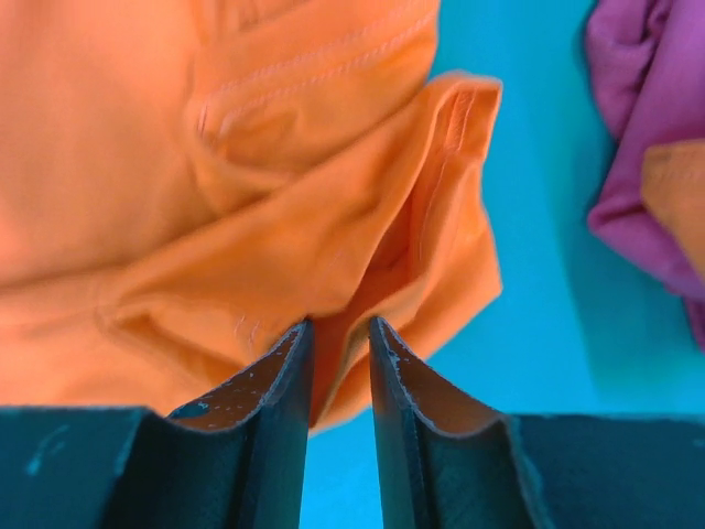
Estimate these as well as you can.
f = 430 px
Operator: Are the gripper fingertips closer than 0.43 m to the magenta cloth near <644, 44>? (yes/no)
Robot: yes
Operator: Do you need to move left to be aligned with the orange cloth near <234, 170>? (yes/no)
Robot: yes
Operator: Measured only along the gripper's pointing direction, how far away from the fingertips is the orange cloth near <234, 170>? Round it.
Robot: 0.05 m
